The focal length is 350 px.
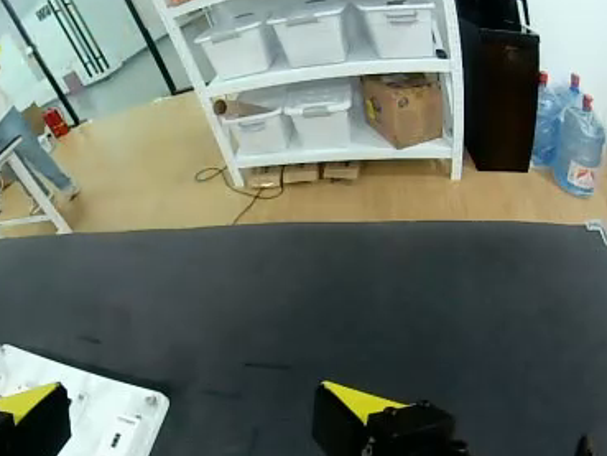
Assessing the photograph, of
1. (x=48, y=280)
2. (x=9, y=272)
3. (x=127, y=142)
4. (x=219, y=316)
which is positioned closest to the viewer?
(x=219, y=316)

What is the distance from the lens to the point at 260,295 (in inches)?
13.50

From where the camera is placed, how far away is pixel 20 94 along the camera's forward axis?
2821mm

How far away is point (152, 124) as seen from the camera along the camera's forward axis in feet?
8.72

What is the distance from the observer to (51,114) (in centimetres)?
290.2

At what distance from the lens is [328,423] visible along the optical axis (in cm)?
9.6

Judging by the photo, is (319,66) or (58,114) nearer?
(319,66)

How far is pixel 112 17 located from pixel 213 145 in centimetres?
197.8

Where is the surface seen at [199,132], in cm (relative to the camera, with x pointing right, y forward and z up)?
(-68.9, 229.5, 67.9)

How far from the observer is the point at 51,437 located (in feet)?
0.21

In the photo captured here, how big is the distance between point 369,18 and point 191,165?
1348 mm

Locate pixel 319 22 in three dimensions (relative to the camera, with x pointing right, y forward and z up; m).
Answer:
(0.110, 1.126, 0.751)

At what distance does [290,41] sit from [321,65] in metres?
0.15

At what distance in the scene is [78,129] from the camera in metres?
3.31

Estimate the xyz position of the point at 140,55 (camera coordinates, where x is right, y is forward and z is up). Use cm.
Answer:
(-145.4, 285.4, 176.1)

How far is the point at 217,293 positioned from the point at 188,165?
1.79 meters

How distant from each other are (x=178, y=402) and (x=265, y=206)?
52.26 inches

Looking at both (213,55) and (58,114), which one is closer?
(213,55)

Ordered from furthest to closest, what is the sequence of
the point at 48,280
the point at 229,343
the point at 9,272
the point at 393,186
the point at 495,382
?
the point at 393,186, the point at 9,272, the point at 48,280, the point at 229,343, the point at 495,382

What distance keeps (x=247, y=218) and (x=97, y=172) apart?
1.51 metres

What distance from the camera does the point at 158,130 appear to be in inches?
99.05

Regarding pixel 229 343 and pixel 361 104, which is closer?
pixel 229 343

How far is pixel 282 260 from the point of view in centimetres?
37.1
